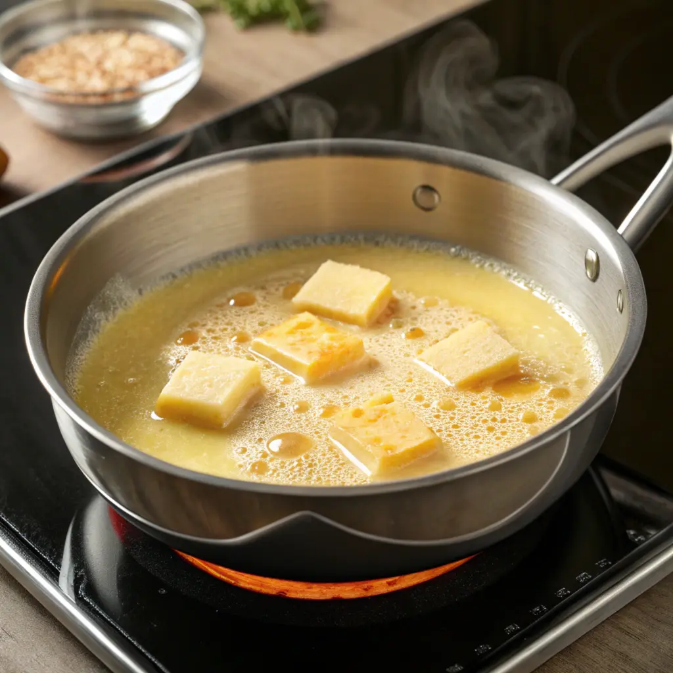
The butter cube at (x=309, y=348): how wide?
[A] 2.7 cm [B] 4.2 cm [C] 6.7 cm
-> A
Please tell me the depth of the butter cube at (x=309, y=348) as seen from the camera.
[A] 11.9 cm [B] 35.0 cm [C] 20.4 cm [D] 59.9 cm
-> D
